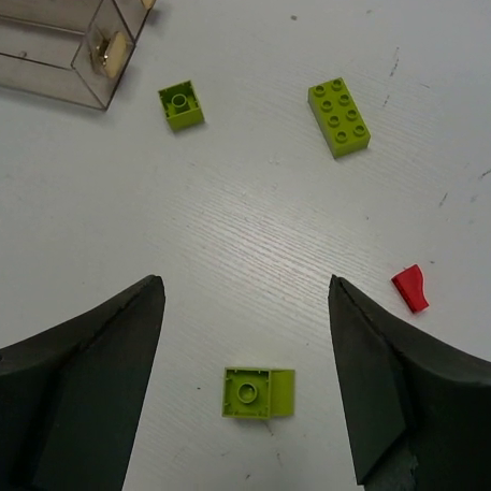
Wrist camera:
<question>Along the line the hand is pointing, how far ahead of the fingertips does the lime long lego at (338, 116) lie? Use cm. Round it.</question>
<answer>22</answer>
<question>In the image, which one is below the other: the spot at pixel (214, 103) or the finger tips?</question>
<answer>The finger tips.</answer>
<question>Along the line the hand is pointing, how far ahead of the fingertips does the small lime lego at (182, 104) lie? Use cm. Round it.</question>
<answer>24</answer>
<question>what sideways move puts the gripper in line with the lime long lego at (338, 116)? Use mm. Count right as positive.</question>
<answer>69</answer>
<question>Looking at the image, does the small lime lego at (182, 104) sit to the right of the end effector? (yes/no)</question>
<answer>No.</answer>
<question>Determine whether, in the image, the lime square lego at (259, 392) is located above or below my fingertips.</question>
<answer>Below.</answer>
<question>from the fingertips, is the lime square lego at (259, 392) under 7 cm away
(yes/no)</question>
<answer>No.</answer>
